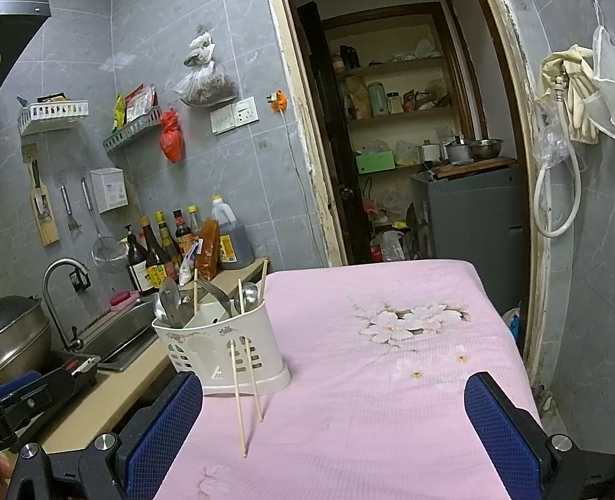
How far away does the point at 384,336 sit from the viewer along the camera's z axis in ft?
1.582

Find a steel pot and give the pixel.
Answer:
(3, 339)

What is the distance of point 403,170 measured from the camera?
6.838ft

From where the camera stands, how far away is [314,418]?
337mm

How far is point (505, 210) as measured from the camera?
1.167 meters

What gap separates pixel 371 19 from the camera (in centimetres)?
175.3

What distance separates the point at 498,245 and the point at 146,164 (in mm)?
1538

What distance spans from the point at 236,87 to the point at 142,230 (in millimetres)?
600

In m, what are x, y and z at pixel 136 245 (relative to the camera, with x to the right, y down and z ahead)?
(-0.622, -0.031, 1.015)

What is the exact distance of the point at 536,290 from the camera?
883 mm

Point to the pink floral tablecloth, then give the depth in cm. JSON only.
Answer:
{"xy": [379, 400], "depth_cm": 33.9}

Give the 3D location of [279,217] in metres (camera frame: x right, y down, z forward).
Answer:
(-0.094, -0.111, 1.049)

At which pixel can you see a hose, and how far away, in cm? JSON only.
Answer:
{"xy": [577, 188], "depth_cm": 63.5}

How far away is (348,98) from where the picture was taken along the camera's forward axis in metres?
2.020

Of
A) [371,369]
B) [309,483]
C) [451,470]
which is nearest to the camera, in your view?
[451,470]

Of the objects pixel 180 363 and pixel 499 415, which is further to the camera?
pixel 180 363

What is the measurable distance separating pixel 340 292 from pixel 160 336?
384mm

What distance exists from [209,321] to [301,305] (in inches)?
9.13

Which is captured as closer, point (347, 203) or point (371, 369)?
point (371, 369)

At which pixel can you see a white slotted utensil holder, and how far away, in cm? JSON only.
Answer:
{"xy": [222, 350], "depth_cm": 39.8}

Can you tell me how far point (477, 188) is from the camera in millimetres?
1171
